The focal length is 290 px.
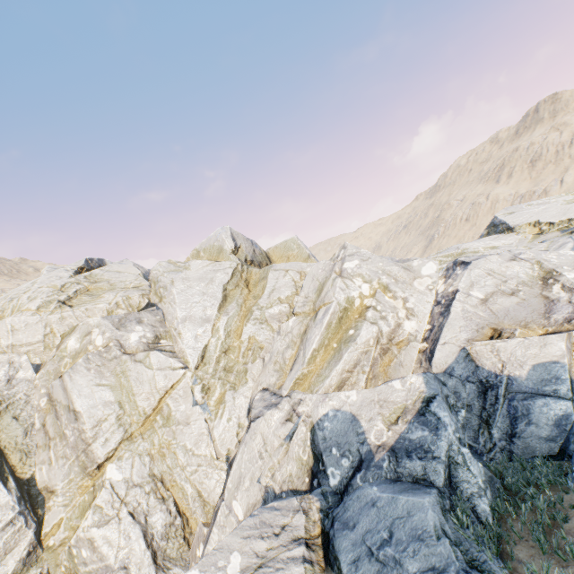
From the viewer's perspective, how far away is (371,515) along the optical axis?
6285 mm

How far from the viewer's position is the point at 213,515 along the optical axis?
11.8 m

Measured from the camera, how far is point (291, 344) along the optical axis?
13.7 meters

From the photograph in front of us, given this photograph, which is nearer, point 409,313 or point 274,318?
point 409,313

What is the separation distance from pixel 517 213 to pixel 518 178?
69.7 meters

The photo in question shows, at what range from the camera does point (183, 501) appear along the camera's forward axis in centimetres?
1254

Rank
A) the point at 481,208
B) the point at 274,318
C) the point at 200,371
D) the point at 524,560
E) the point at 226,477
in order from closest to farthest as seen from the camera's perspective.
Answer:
the point at 524,560 → the point at 226,477 → the point at 200,371 → the point at 274,318 → the point at 481,208

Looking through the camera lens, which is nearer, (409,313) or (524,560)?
(524,560)

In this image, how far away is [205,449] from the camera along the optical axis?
42.7ft

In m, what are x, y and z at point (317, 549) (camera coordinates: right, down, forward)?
(0.70, 5.96, 6.52)

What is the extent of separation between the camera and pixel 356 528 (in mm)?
6289

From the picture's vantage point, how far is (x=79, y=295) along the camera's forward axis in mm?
20500

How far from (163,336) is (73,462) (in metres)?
7.19

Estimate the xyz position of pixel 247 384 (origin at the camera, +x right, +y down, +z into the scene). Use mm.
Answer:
(-1965, 4792, 14133)

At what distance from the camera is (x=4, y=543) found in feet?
41.7

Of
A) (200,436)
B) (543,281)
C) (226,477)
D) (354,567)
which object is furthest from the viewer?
(200,436)

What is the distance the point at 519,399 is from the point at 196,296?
15.3 m

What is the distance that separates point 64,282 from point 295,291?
1712cm

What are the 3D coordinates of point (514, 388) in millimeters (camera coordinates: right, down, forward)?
(6505, 2912, 8211)

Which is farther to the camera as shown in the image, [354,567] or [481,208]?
[481,208]

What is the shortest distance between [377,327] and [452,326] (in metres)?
2.53

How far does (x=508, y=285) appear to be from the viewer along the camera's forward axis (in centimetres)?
1032

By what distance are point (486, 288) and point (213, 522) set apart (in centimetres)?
1319
